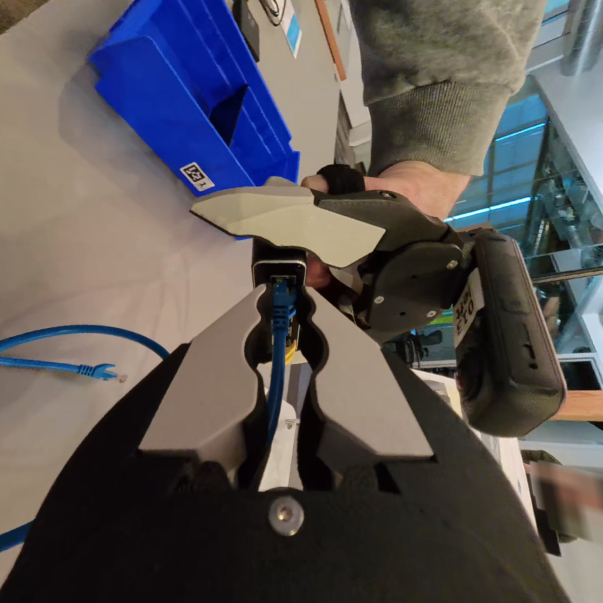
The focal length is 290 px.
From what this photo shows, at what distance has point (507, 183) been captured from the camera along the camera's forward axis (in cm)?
535.8

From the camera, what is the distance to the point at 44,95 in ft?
0.897

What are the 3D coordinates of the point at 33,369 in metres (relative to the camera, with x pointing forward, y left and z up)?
(0.225, 0.224, -0.057)

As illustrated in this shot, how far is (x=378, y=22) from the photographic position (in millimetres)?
188

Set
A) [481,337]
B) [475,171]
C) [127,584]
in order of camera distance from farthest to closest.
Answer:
[475,171]
[481,337]
[127,584]

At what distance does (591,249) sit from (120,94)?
189.75 inches

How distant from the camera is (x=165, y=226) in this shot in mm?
377

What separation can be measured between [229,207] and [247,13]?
2.686 ft

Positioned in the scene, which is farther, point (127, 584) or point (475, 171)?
point (475, 171)

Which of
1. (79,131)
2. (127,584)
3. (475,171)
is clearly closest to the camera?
(127,584)

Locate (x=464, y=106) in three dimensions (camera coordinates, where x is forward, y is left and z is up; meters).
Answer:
(0.195, -0.100, 0.121)

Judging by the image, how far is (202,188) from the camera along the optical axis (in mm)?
424

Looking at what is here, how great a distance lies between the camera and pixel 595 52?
11.806 feet

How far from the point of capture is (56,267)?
25.4 centimetres

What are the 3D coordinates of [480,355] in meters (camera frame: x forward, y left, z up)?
(0.134, -0.080, -0.025)

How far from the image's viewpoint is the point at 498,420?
123mm

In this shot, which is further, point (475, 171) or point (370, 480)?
point (475, 171)

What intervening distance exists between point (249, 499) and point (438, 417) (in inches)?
1.93

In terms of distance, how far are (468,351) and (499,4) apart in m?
0.187

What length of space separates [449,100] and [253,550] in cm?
24.3

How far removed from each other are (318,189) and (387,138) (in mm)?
104

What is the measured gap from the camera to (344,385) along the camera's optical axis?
0.079 metres

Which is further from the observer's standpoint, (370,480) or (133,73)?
(133,73)
